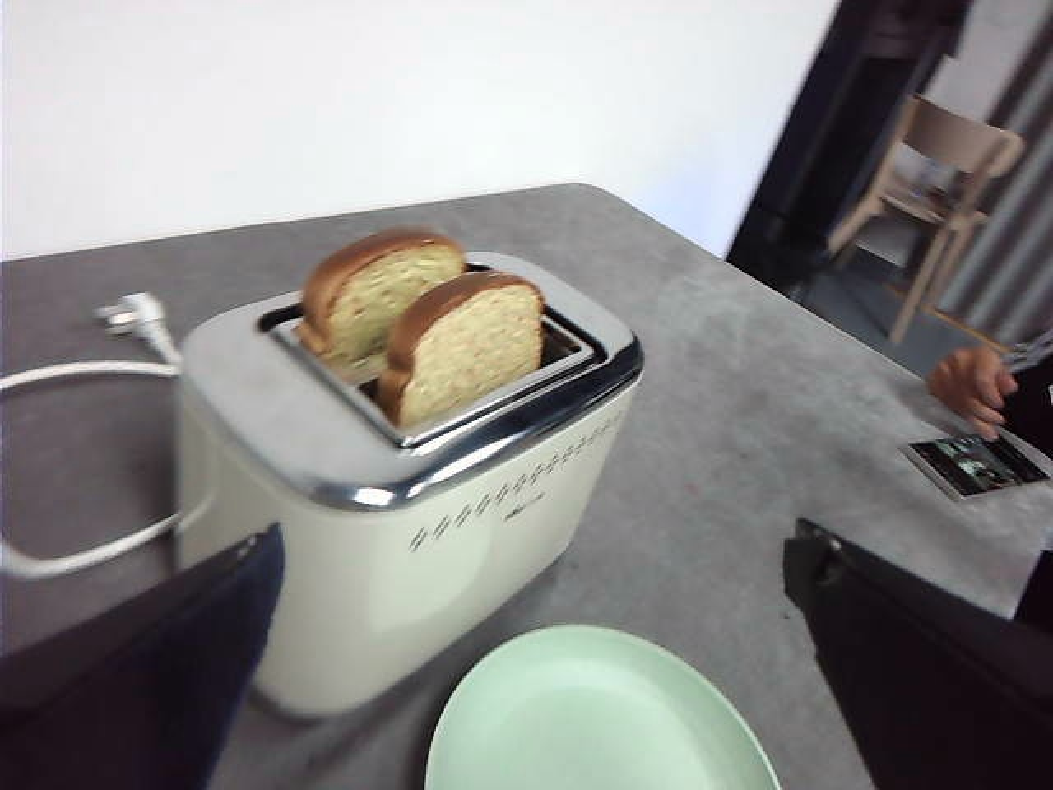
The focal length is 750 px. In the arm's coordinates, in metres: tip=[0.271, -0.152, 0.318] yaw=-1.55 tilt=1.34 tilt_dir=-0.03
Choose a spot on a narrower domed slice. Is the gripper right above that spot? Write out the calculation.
Narrower domed slice: pixel (377, 288)
Going straight down, the gripper lands: below the image
Error right in the image: about -0.066 m
Error up in the image: about 0.261 m
Image right, in the arm's axes = (cos(yaw), sin(yaw)) = (cos(-1.55), sin(-1.55)) = (0.021, -1.000)
Image up, in the arm's axes = (-sin(yaw), cos(yaw)) = (1.000, 0.021)
Move = error right * image right + error up * image up = -0.066 * (0.021, -1.000) + 0.261 * (1.000, 0.021) = (0.260, 0.071) m
Target = tip + move = (0.271, -0.152) + (0.260, 0.071) = (0.531, -0.081) m
Distance to move = sqrt(0.260^2 + 0.071^2) = 0.270 m
Lined up (within 0.02 m)? 0.270 >= 0.02, so no
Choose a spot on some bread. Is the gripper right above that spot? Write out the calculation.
Bread: pixel (468, 348)
Going straight down, the gripper lands: below the image
Error right in the image: about -0.014 m
Error up in the image: about 0.234 m
Image right, in the arm's axes = (cos(yaw), sin(yaw)) = (cos(-1.55), sin(-1.55)) = (0.021, -1.000)
Image up, in the arm's axes = (-sin(yaw), cos(yaw)) = (1.000, 0.021)
Move = error right * image right + error up * image up = -0.014 * (0.021, -1.000) + 0.234 * (1.000, 0.021) = (0.234, 0.019) m
Target = tip + move = (0.271, -0.152) + (0.234, 0.019) = (0.505, -0.133) m
Distance to move = sqrt(0.234^2 + 0.019^2) = 0.235 m
Lined up (within 0.02 m)? 0.235 >= 0.02, so no
